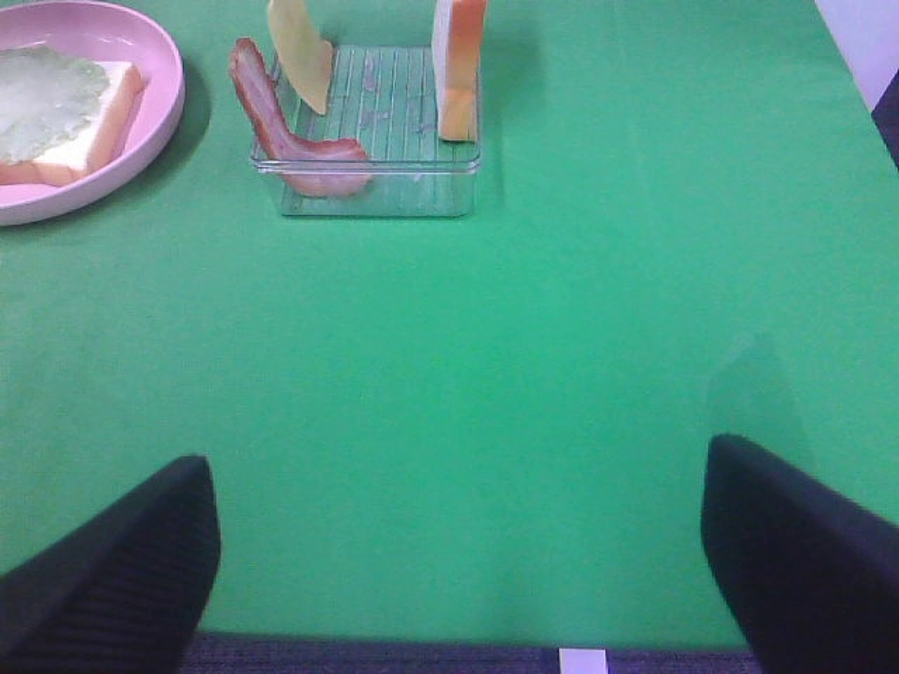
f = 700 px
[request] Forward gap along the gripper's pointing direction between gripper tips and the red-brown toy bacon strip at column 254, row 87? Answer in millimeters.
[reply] 322 millimeters.
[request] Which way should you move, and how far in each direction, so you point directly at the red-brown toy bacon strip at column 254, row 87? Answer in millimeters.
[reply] 104 millimeters left; 48 millimeters up.
